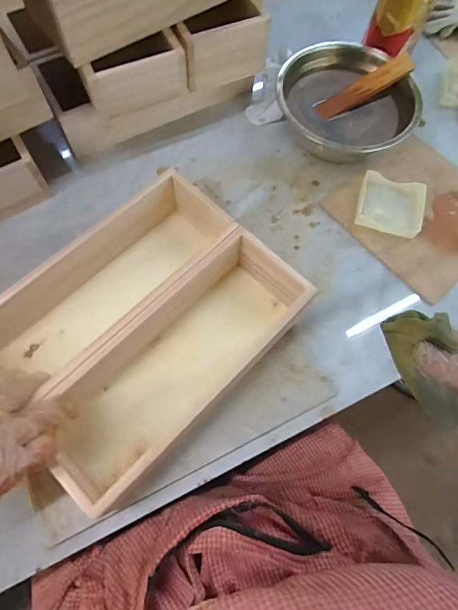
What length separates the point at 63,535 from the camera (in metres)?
0.348

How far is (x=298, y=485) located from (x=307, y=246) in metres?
0.270

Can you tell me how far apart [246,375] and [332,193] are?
260mm

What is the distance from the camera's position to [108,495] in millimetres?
305

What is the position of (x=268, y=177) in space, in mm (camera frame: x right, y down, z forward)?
(51, -164, 508)

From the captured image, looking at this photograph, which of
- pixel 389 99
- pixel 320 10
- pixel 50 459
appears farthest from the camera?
pixel 320 10

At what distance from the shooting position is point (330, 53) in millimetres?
499

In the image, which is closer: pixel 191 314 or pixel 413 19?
pixel 191 314

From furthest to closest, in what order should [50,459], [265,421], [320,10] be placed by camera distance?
[320,10] → [265,421] → [50,459]

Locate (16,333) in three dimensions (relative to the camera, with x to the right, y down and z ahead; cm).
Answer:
(-21.6, 2.9, 40.1)

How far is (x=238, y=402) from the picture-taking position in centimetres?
39.8

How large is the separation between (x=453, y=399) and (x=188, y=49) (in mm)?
422

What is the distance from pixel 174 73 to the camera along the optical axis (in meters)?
0.417

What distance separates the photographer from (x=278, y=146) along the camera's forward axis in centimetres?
52.3

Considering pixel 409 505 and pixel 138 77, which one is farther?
pixel 409 505

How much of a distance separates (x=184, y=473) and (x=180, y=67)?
1.350ft

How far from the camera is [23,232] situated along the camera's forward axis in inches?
17.95

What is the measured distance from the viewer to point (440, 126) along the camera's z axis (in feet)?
1.803

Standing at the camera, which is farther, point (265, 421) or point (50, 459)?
point (265, 421)

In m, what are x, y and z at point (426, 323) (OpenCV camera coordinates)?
(0.155, 0.015, 0.309)

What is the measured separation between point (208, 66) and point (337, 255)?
0.261 m

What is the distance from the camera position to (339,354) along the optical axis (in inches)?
17.02

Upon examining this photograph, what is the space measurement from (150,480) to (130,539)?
0.295 feet
